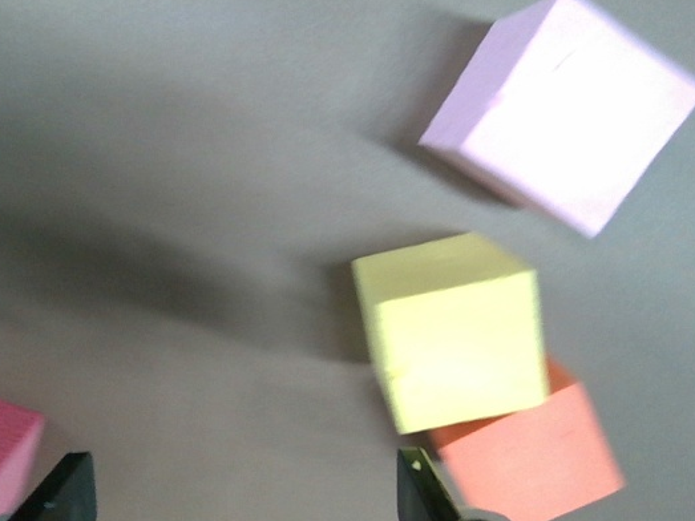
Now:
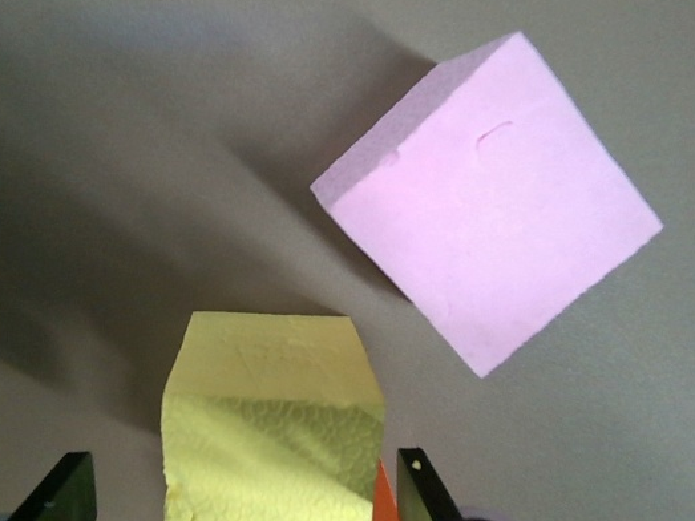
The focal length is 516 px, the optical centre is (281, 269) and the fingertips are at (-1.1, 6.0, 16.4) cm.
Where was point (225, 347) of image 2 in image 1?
[394, 272]
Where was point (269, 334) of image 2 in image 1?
[420, 257]
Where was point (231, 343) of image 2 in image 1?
[397, 269]
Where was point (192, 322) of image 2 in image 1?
[356, 266]
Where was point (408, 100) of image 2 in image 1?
[482, 56]
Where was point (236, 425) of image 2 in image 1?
[430, 312]
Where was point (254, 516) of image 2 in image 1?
[458, 375]
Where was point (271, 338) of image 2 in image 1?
[423, 259]
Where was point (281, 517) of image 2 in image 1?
[476, 373]
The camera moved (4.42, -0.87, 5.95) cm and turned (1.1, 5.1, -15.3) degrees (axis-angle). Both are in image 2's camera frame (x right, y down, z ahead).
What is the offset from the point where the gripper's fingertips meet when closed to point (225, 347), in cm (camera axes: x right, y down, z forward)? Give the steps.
Match in image 1: (394, 272)
Lens distortion: small
With the camera's turn undone = (394, 272) rotated by (-1.1, -5.1, 15.3) degrees = (341, 305)
Shift in x = 341 - 225 = 116 px
Pixels from centre = 341 - 281 = 60 px
Depth = (focal length * move right - pixels from centre * move ahead) / shift = (516 * 4.42 - 60 * 5.95) / 116 = (2280.72 - 357) / 116 = 1923.72 / 116 = 16.6 cm
Right of the camera = (x - centre x) * depth / focal length = (225 - 281) * 16.6 / 516 = -1.8 cm
Down from the camera = (y - centre y) * depth / focal length = (347 - 269) * 16.6 / 516 = 2.5 cm
From the fingertips = (right, down, depth) - fingertips = (-1.8, 2.5, 16.6) - (-1.1, 6.0, 16.4) = (-0.7, -3.5, 0.2) cm
Is that point where the fingertips would close? no
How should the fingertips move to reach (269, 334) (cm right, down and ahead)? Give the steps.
Match in image 1: (420, 257)
Lens distortion: small
With the camera's turn undone = (420, 257) rotated by (-1.1, -5.1, 15.3) degrees = (369, 297)
Shift in x = 369 - 269 = 100 px
Pixels from centre = 369 - 281 = 88 px
Depth = (focal length * move right - pixels from centre * move ahead) / shift = (516 * 4.42 - 88 * 5.95) / 100 = (2280.72 - 523.6) / 100 = 1757.12 / 100 = 17.6 cm
Right of the camera = (x - centre x) * depth / focal length = (269 - 281) * 17.6 / 516 = -0.4 cm
Down from the camera = (y - centre y) * depth / focal length = (334 - 269) * 17.6 / 516 = 2.2 cm
From the fingertips = (right, down, depth) - fingertips = (-0.4, 2.2, 17.6) - (-1.1, 6.0, 16.4) = (0.7, -3.8, 1.2) cm
Is that point where the fingertips would close? no
